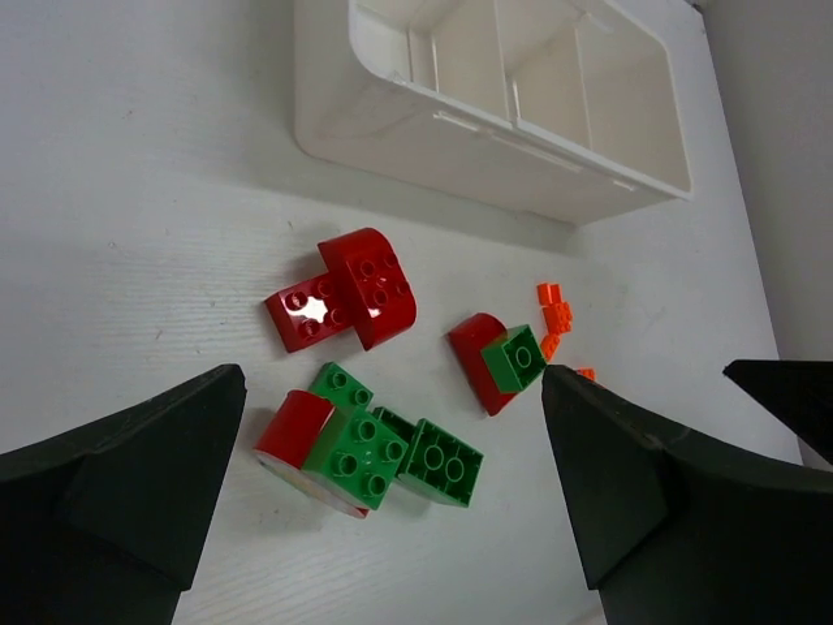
Suppose someone rolled the green brick near 513,357 directly at the studded green block near 333,384. Would it head toward the right or left of the photo?

left

If the photo is rotated 180 degrees, on which side of the green brick near 513,357 does the studded green block near 333,384 appear, right or left?

right

